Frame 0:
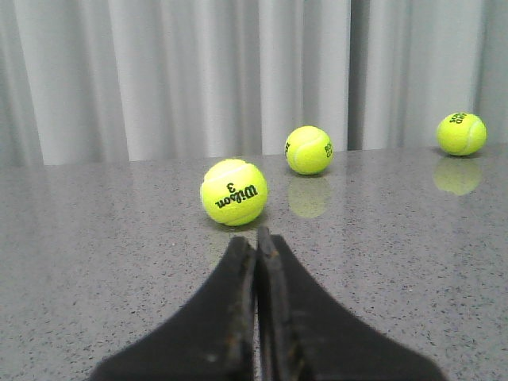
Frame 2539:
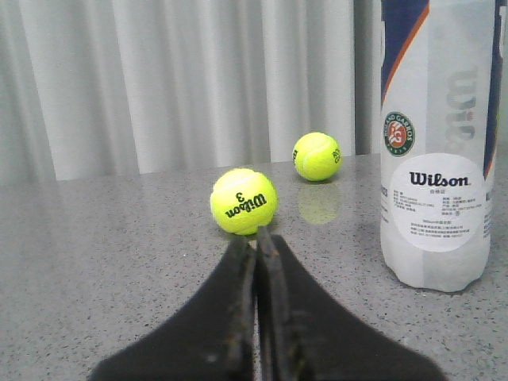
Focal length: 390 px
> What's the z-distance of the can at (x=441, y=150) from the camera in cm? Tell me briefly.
Close to 24.8 centimetres.
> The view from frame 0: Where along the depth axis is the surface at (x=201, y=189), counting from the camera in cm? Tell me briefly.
Approximately 38.7 centimetres.
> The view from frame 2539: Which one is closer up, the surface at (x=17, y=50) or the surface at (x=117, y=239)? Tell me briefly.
The surface at (x=117, y=239) is in front.
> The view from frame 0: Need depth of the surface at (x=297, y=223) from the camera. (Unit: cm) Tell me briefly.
About 39.8 centimetres from the camera.
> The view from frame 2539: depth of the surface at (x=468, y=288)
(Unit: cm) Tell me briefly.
About 28.5 centimetres from the camera.
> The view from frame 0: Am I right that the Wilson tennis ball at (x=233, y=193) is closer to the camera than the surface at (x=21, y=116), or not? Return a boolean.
true
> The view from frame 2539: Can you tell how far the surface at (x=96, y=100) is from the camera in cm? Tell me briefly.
Roughly 65.8 centimetres.
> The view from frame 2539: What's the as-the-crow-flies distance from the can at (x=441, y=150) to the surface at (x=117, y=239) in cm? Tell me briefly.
Looks like 32.6 centimetres.
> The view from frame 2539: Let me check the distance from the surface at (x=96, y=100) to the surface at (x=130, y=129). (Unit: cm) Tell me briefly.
Somewhere around 7.4 centimetres.
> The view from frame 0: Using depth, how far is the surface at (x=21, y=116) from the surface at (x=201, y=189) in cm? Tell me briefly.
Somewhere around 44.3 centimetres.
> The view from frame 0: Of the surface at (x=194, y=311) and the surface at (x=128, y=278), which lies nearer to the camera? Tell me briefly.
The surface at (x=194, y=311) is closer to the camera.
